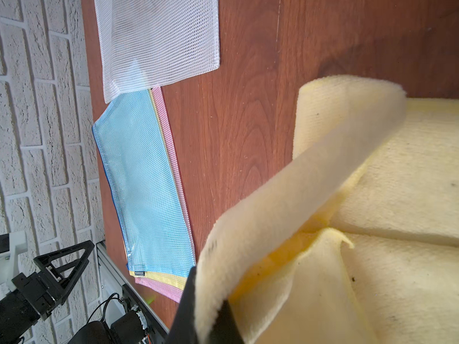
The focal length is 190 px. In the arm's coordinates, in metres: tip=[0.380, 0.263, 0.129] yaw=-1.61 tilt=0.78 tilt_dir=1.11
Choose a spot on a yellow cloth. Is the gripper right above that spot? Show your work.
Yellow cloth: at (387, 178)
Going straight down, the gripper lands at: (299, 211)
Gap right in the image ≈ 0.056 m
Gap up in the image ≈ 0.039 m
Image right, in the arm's axes = (cos(yaw), sin(yaw)) = (cos(-1.61), sin(-1.61)) = (-0.039, -0.999)
Image up, in the arm's axes = (-sin(yaw), cos(yaw)) = (0.999, -0.039)
Move = gap right × image right + gap up × image up = 0.056 × (-0.039, -0.999) + 0.039 × (0.999, -0.039) = (0.037, -0.057) m
Target = tip + move = (0.380, 0.263) + (0.037, -0.057) = (0.417, 0.206) m
Distance to move = √(0.037² + (-0.057)²) = 0.068 m
Lined up (within 0.02 m)? 0.068 ≥ 0.02, so no
